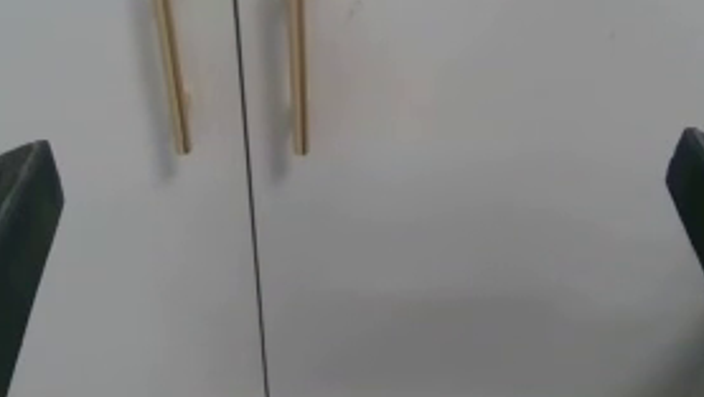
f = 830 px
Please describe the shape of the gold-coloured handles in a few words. Long, thin, straight bars
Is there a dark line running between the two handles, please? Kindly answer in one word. Yes
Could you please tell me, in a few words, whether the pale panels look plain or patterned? Plain, with no bold pattern
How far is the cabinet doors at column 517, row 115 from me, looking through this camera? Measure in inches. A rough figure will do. 21
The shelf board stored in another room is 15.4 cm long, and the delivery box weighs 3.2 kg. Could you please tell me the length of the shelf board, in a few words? 15.4 cm
